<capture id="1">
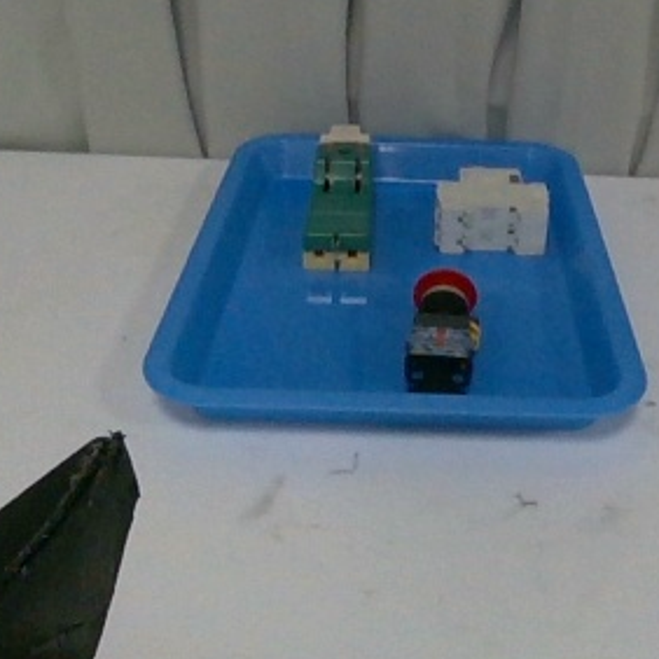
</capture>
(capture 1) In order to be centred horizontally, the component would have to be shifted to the left.
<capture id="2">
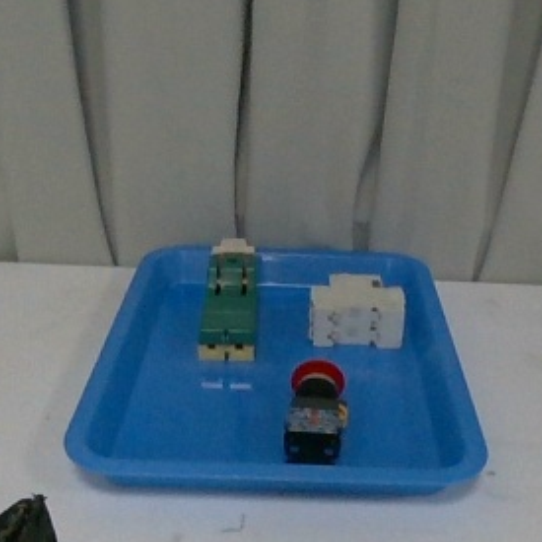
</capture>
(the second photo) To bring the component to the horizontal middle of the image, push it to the left.
